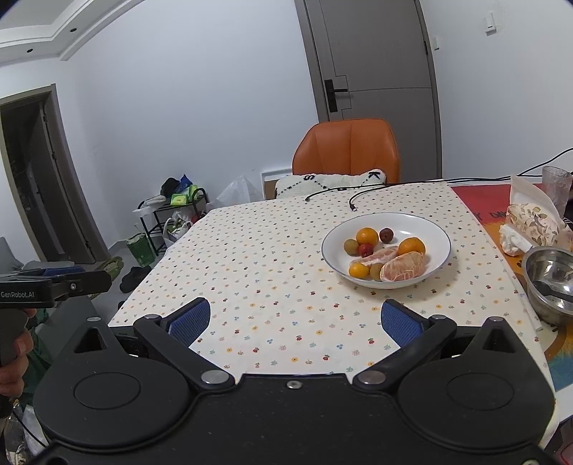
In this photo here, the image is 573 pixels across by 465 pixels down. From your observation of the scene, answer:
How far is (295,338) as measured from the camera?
1.064 feet

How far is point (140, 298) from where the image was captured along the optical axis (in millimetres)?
458

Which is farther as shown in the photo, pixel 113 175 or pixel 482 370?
pixel 113 175

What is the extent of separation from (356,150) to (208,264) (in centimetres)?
82.8

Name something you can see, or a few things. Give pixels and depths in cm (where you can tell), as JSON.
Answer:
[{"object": "white bowl", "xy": [386, 249], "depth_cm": 41.4}, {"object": "steel bowl", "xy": [550, 283]}]

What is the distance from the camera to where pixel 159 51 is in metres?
1.579

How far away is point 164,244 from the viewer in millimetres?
2216

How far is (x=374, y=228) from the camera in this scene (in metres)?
0.486

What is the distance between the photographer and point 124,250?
254.7 centimetres

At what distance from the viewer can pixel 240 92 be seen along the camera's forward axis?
173.8 cm

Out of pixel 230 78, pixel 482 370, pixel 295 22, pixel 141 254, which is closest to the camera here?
pixel 482 370

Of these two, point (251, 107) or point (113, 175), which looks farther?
point (113, 175)

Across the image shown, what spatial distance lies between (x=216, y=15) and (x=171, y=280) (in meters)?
2.004

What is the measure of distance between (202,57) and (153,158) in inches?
38.30

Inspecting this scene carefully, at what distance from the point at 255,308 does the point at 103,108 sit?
263.0 centimetres

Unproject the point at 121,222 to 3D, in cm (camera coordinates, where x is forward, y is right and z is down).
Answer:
(243.5, -186.2, -14.9)

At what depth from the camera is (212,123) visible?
1876mm

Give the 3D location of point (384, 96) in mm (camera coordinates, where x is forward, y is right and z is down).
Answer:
(1619, 624, -983)
